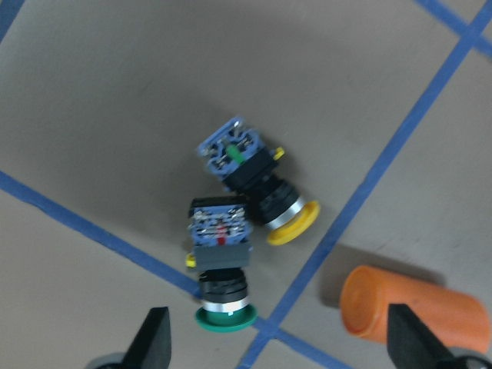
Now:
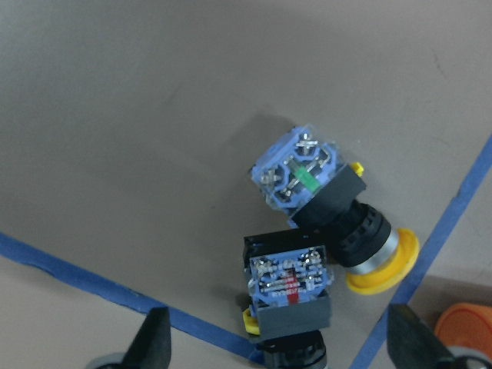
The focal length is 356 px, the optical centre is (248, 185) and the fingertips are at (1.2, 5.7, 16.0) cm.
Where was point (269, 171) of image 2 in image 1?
[208, 146]
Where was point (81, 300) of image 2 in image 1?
[66, 234]
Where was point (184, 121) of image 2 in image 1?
[153, 106]
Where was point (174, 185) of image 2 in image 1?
[142, 153]
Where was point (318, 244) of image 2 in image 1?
[242, 203]
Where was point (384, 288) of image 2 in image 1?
[289, 239]
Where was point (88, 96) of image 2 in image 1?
[83, 82]
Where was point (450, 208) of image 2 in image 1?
[357, 192]
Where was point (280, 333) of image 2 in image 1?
[210, 266]
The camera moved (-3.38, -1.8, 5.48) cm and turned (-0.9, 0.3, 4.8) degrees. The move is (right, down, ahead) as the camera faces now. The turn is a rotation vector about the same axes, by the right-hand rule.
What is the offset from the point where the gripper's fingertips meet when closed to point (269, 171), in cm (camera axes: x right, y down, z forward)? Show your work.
Same point in image 1: (208, 146)
Lens distortion: small
Without the rotation = (208, 146) rotated by (0.9, -0.3, -4.8) degrees = (203, 144)
Disparity in x = 203 - 269 = -66 px
Pixels from centre = 203 - 248 = -45 px
Depth = (focal length * move right - pixels from centre * move ahead) / disparity = (356 * (-3.38) - (-45) * 5.48) / (-66) = (-1203.28 - (-246.6)) / (-66) = -956.68 / (-66) = 14.5 cm
Right of the camera = (x - centre x) * depth / focal length = (269 - 248) * 14.5 / 356 = 0.9 cm
Down from the camera = (y - centre y) * depth / focal length = (171 - 185) * 14.5 / 356 = -0.6 cm
Offset = (right, down, depth) - fingertips = (0.9, -0.6, 14.5) - (1.2, 5.7, 16.0) = (-0.3, -6.3, -1.5) cm
Between the fingers? no
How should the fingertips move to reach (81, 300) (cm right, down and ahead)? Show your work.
Same point in image 1: (66, 234)
Lens distortion: small
Without the rotation = (66, 234) rotated by (0.9, -0.3, -4.8) degrees = (69, 244)
Disparity in y = 244 - 300 = -56 px
Pixels from centre = 244 - 185 = 59 px
Depth = (focal length * move down - pixels from centre * move ahead) / disparity = (356 * (-1.8) - 59 * 5.48) / (-56) = (-640.8 - 323.32) / (-56) = -964.12 / (-56) = 17.2 cm
Right of the camera = (x - centre x) * depth / focal length = (81 - 248) * 17.2 / 356 = -8.1 cm
Down from the camera = (y - centre y) * depth / focal length = (300 - 185) * 17.2 / 356 = 5.6 cm
Offset = (right, down, depth) - fingertips = (-8.1, 5.6, 17.2) - (1.2, 5.7, 16.0) = (-9.3, -0.1, 1.2) cm
Between the fingers? no
